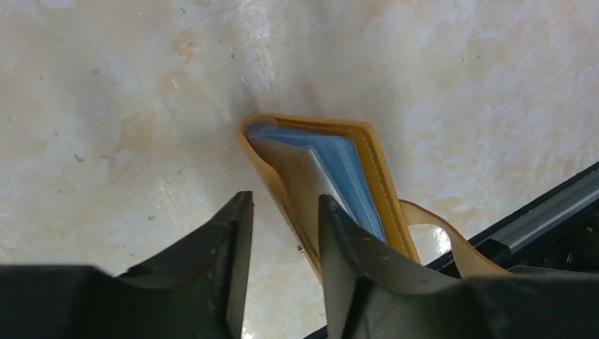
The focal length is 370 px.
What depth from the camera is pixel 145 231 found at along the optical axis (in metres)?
0.191

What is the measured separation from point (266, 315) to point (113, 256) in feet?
0.346

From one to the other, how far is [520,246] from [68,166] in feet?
1.153

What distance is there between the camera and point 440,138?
255mm

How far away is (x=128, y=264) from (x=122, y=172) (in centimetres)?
5.1

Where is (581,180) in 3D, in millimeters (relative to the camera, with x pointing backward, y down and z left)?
(-345, 9, -255)

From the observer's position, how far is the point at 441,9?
22.2 centimetres

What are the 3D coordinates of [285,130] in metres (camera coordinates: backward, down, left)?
(-0.170, -0.018, 0.006)

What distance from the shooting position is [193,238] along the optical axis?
0.094m

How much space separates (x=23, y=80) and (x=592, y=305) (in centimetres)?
18.8

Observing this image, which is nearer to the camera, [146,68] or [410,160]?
[146,68]

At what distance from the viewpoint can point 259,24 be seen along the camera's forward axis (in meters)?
0.180

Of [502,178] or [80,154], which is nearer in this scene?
[80,154]

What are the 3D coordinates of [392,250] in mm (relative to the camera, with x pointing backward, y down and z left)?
(-90, 19, -22)

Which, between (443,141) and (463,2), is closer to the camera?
(463,2)

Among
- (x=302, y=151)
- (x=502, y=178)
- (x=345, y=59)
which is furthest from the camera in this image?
(x=502, y=178)

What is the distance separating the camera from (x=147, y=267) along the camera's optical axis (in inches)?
2.92

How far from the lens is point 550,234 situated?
0.343 m

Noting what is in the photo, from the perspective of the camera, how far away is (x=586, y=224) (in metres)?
0.351

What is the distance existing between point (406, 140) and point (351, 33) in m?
0.080

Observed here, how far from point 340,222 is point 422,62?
15.7 cm

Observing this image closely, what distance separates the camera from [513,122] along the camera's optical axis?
0.280m

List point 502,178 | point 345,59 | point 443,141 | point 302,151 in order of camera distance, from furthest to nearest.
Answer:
point 502,178 > point 443,141 > point 345,59 > point 302,151
